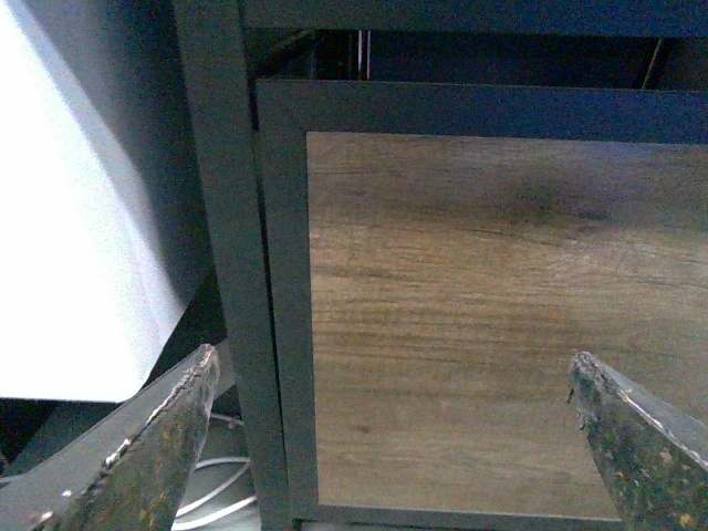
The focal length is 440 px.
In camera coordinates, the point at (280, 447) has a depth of 43 cm.
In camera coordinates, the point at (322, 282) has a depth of 32 cm.
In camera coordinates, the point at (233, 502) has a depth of 60 cm.
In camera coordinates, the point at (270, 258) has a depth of 30 cm.
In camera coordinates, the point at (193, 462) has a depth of 9 cm.
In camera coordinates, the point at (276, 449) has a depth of 43 cm.
